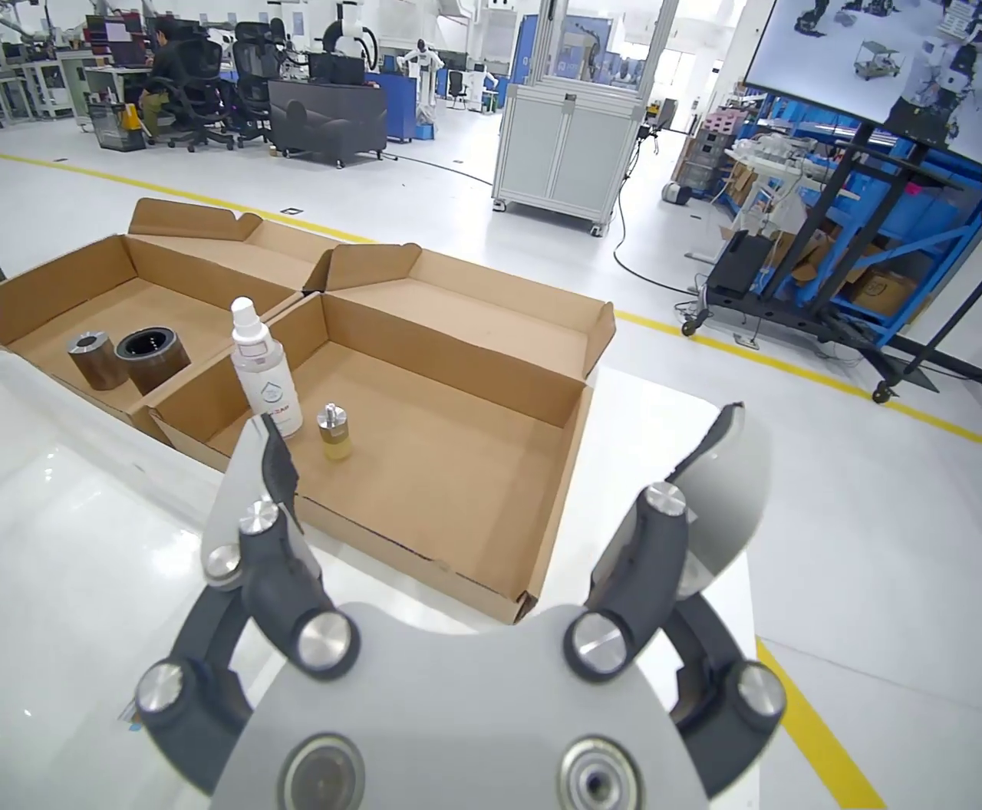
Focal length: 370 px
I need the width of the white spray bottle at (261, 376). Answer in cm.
I'd estimate 4.0 centimetres.
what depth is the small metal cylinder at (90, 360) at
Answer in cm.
Looks like 34.0 centimetres.
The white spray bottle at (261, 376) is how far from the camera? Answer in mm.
298 millimetres.
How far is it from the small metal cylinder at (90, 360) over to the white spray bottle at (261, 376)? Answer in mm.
My estimate is 209 millimetres.
